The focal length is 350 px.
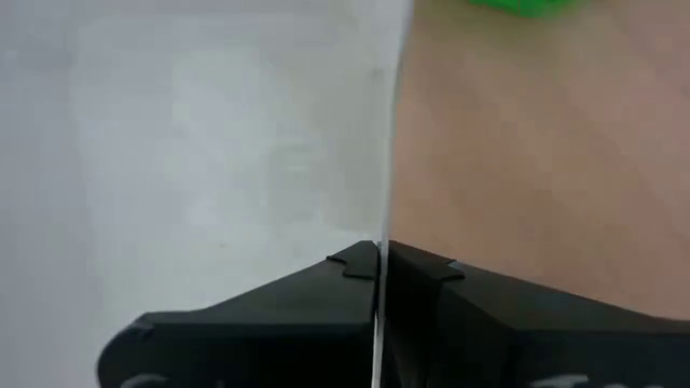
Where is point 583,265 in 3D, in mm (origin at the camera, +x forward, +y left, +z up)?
(262, -178, -52)

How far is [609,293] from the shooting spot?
257 millimetres

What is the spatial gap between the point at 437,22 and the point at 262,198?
8.43 inches

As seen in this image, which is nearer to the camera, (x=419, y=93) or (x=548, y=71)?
(x=548, y=71)

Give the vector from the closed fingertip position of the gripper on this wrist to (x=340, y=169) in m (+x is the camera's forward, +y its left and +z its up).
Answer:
(0.170, 0.016, 0.041)

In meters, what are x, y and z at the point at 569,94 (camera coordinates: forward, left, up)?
(0.262, -0.168, 0.078)

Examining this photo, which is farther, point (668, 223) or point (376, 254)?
point (668, 223)

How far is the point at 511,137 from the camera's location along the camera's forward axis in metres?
0.280

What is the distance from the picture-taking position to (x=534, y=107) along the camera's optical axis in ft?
0.894

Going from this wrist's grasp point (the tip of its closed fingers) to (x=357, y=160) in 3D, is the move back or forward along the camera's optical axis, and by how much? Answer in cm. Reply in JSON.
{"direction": "forward", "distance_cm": 17.3}

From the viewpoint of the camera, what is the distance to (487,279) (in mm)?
62

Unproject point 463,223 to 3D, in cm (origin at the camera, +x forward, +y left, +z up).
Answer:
(29.7, -9.8, -2.2)

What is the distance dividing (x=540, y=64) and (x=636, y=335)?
289 mm

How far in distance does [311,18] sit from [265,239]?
0.178m

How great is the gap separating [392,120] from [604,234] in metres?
0.189

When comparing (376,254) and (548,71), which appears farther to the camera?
(548,71)

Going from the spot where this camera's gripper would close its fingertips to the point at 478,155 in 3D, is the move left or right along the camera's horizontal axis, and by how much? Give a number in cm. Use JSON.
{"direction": "right", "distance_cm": 9.8}

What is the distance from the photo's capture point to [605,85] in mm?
253

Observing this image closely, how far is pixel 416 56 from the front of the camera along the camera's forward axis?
1.023 ft

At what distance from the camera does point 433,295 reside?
0.065m

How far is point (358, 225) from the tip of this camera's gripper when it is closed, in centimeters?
17.1

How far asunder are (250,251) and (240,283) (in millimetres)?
26

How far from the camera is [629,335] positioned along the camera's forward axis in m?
0.035

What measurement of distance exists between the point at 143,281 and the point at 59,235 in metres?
0.078

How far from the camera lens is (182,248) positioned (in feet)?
0.903
